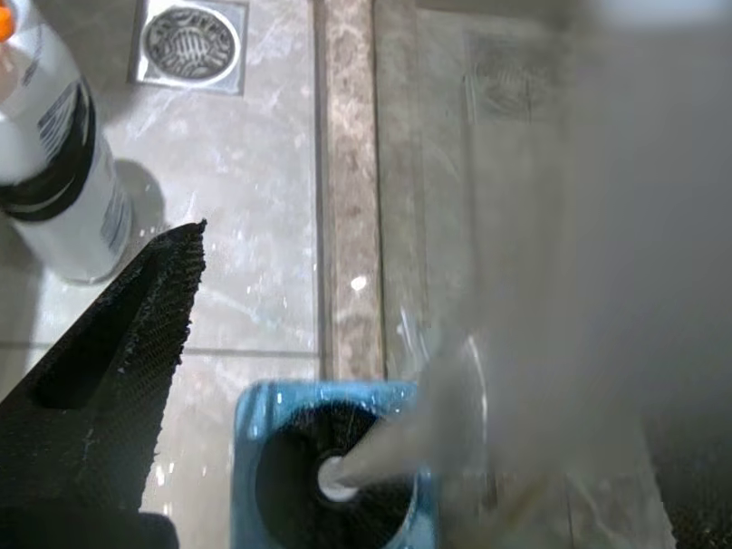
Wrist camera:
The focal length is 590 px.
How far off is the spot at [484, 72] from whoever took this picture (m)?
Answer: The camera is 0.593 metres from the spot at [484, 72].
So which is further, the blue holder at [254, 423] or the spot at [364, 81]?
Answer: The spot at [364, 81], by depth.
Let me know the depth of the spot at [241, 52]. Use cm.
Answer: It's 55.1 centimetres away.
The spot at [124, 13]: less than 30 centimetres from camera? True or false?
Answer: False
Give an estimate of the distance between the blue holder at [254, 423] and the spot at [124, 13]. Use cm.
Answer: I'd say 42.9 centimetres.
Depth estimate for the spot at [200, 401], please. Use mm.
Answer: Around 446 millimetres.
